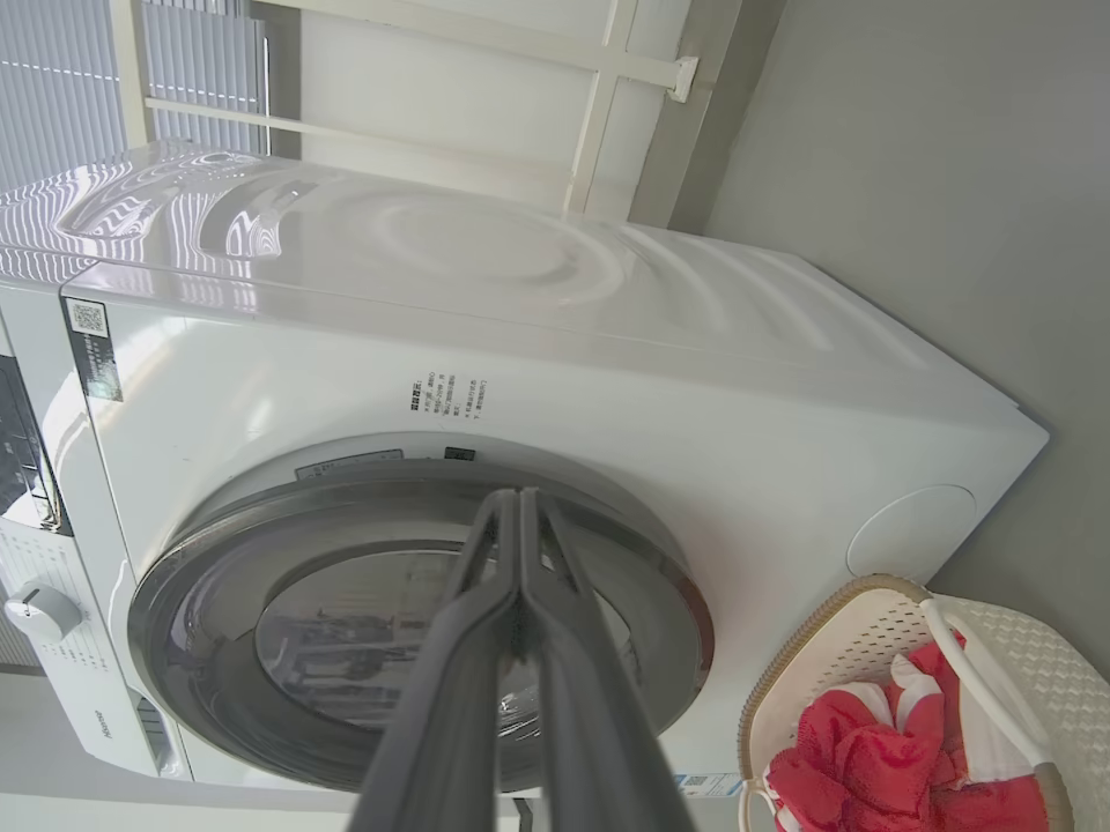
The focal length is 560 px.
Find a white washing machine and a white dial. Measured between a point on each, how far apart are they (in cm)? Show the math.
White washing machine: at (248, 350), depth ~ 36.3 cm
White dial: at (42, 610), depth ~ 48.2 cm
Offset in the image plane ~ 32.5 cm
Depth offset = 48.2 - 36.3 = 11.9 cm
Distance = sqrt(offset in the image plane**2 + depth offset**2) = sqrt(32.5**2 + 11.9**2) = 34.6 cm
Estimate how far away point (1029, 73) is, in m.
0.48
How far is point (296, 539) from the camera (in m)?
0.39
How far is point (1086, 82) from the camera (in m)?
0.43
